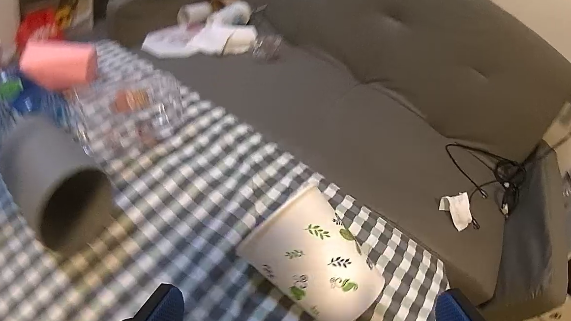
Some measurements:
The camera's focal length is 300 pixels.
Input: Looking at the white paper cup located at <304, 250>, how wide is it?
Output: Something like 5.7 cm.
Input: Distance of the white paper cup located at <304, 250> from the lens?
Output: Roughly 17.6 cm.
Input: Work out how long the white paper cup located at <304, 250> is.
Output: Probably 8.3 cm.
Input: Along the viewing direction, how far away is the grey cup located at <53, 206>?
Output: Close to 16.8 cm.
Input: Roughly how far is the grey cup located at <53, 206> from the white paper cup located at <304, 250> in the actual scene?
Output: Close to 19.4 cm.
